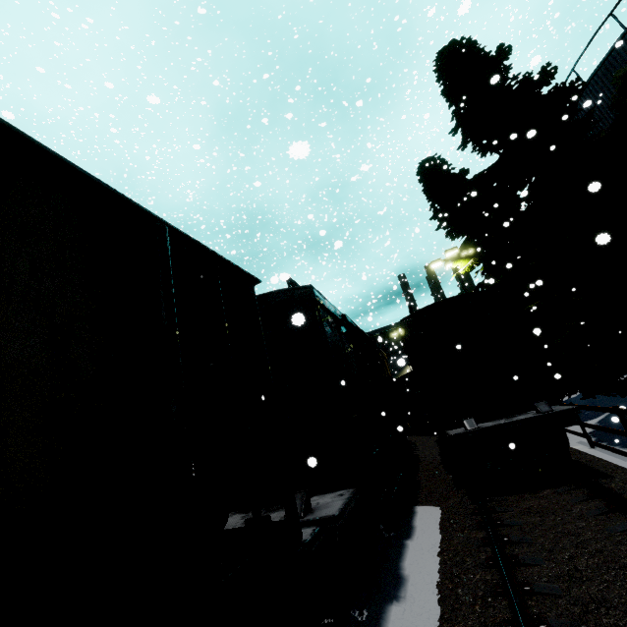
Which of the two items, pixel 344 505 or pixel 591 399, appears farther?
pixel 591 399

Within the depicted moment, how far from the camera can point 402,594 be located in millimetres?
4501

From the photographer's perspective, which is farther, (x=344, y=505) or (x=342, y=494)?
(x=342, y=494)

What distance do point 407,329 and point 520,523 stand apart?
5406 mm

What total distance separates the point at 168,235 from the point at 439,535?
7.19m

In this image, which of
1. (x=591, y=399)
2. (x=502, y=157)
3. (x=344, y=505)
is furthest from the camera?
(x=591, y=399)

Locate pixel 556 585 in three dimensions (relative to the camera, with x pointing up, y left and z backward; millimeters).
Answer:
(-3324, -2974, -3858)

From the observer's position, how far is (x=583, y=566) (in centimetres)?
409

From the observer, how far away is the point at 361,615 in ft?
13.5

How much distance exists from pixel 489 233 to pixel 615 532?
1521 cm

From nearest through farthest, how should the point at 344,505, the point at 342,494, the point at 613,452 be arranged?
the point at 344,505, the point at 342,494, the point at 613,452

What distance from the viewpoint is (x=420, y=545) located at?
5850 millimetres

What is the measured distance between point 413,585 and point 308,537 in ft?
9.14

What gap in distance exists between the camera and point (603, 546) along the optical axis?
4.38 m

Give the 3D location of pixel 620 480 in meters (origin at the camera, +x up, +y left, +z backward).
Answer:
(-3.44, -6.34, -6.51)

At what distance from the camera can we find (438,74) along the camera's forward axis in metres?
14.5

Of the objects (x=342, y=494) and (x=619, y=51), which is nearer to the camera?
(x=342, y=494)

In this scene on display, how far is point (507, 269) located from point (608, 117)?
710cm

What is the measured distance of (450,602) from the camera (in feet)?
13.5

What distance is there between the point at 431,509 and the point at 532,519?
2.43 metres

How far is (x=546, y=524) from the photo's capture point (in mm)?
5411

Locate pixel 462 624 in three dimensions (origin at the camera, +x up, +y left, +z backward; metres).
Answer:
(-3.61, -1.73, -3.66)

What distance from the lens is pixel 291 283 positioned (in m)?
6.34
